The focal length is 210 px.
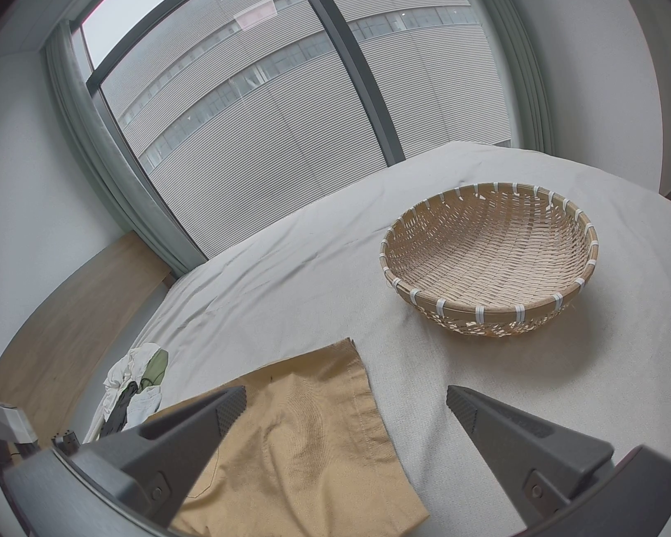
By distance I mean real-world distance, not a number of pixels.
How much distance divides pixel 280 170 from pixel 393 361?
122.8 centimetres

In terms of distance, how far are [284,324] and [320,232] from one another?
14.62 inches

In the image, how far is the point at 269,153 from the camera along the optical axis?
112.7 cm

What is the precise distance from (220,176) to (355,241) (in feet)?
3.59

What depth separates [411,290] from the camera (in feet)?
0.68

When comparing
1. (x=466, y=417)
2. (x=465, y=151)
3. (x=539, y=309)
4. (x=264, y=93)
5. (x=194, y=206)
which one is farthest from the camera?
(x=194, y=206)

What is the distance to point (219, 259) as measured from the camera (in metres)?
1.14

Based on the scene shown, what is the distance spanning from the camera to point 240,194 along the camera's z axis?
4.018ft

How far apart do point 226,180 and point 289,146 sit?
430mm

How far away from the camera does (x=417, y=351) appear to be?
23.1 cm

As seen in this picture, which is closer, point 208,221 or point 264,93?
point 264,93

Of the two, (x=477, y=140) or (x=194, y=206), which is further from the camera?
(x=194, y=206)

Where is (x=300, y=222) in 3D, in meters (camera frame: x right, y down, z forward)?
(-0.153, -0.197, 0.913)

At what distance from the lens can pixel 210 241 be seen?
134.7cm

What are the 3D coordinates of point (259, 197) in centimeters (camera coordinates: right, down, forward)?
(-46.3, -43.2, 124.3)

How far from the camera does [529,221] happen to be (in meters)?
0.26

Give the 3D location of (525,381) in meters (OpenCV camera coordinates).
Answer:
(0.182, 0.105, 0.143)

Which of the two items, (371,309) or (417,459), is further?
(371,309)

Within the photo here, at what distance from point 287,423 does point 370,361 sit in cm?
12.8

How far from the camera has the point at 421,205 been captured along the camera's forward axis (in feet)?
1.14

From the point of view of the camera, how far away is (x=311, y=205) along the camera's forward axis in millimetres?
1083

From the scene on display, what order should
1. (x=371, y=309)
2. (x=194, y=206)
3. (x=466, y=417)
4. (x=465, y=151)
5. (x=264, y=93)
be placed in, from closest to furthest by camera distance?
(x=466, y=417)
(x=371, y=309)
(x=465, y=151)
(x=264, y=93)
(x=194, y=206)

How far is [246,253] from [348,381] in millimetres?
833
